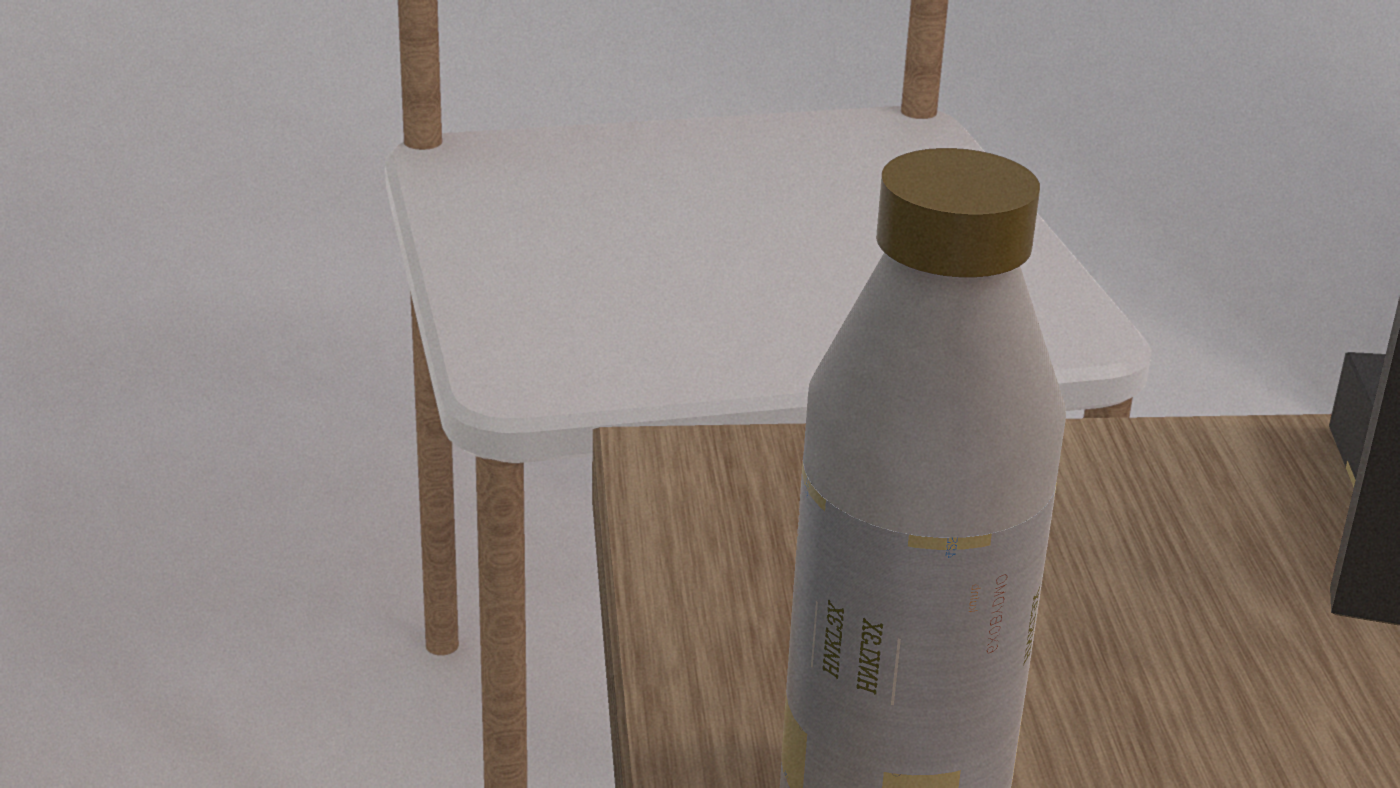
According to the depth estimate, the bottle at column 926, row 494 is 38.8 centimeters from the camera.
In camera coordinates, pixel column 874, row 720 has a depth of 41.8 centimeters.
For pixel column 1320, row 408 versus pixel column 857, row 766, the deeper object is pixel column 1320, row 408.
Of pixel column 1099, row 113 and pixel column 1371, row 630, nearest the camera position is pixel column 1371, row 630.
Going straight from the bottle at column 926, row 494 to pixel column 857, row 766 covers 7.1 centimeters.
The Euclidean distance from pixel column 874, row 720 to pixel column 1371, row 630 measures 18.0 centimeters.
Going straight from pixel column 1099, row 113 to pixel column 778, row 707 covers 237.3 centimeters.
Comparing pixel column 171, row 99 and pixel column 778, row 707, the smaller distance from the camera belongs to pixel column 778, row 707.
